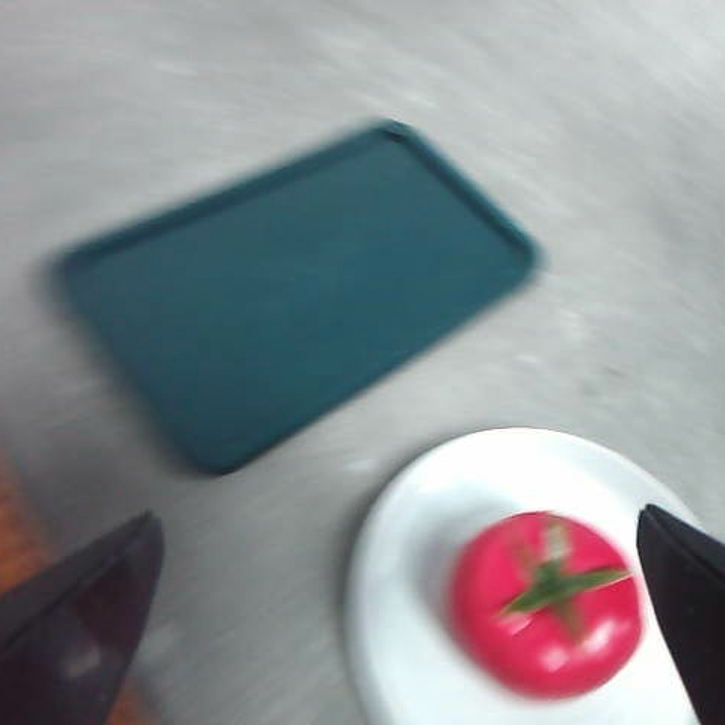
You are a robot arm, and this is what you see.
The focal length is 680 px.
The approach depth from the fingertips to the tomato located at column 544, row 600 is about 11.9 centimeters.
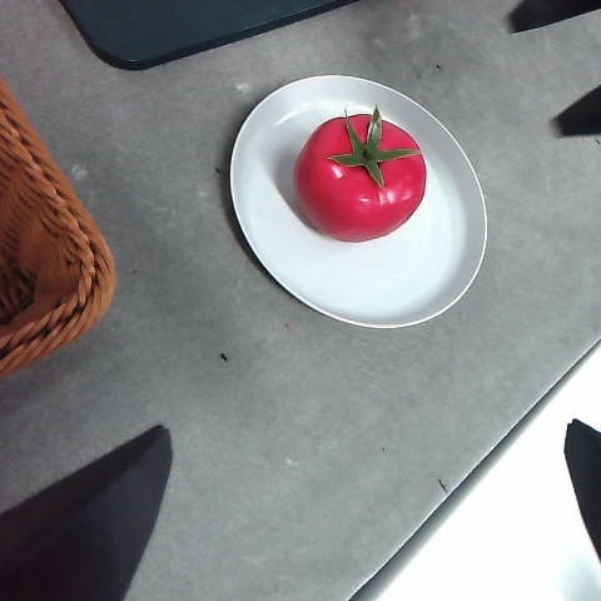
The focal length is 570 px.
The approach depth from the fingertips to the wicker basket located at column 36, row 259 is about 16.9 centimeters.
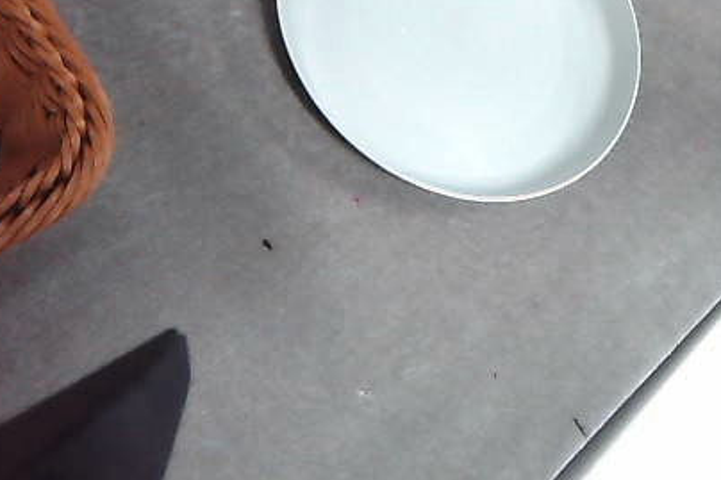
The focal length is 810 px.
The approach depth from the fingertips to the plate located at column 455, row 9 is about 29.8 centimeters.
